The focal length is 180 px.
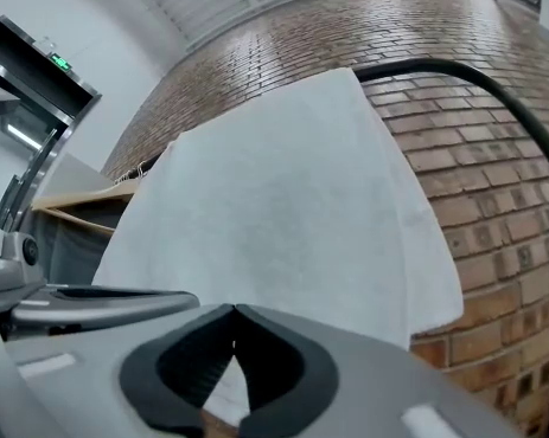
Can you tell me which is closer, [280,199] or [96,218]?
[280,199]

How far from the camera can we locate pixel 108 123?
1.698 meters

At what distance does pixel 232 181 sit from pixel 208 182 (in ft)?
0.139

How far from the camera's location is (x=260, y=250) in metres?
0.178

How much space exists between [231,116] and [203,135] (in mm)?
59

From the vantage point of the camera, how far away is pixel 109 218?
31.9 centimetres

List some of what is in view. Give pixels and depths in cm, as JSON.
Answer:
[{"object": "towel", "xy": [282, 211], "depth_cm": 18.5}]

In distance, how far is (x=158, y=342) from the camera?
0.181ft

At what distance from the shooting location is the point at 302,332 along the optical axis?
0.259 ft

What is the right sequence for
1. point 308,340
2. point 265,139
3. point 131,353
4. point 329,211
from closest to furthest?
point 131,353 → point 308,340 → point 329,211 → point 265,139

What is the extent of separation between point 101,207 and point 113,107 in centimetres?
292.8

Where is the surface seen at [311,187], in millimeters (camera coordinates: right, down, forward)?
(38, -32, 183)

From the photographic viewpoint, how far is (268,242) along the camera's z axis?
178 mm

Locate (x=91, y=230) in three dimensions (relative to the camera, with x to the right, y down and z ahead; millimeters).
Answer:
(-419, 30, 284)

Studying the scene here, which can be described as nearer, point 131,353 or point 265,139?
point 131,353

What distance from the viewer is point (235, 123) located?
26.7cm

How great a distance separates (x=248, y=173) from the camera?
0.216 m

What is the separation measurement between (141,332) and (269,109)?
0.993ft
